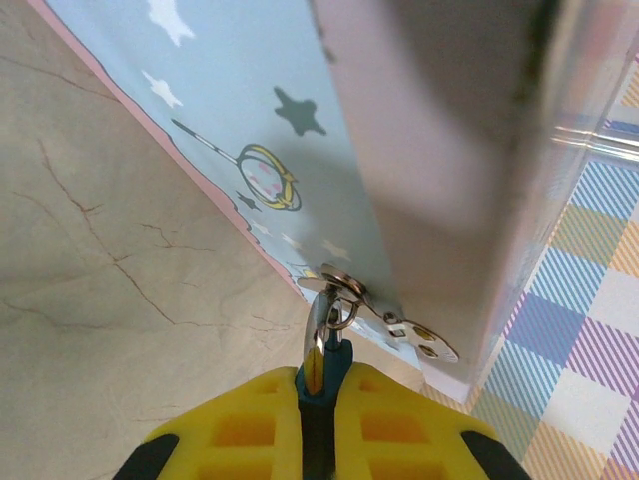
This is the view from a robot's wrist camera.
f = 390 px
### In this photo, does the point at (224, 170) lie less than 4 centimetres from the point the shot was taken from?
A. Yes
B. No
B.

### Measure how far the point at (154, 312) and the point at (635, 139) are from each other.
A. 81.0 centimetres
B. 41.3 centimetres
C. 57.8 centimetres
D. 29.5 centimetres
A.

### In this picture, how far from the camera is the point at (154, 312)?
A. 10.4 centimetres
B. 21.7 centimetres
A.

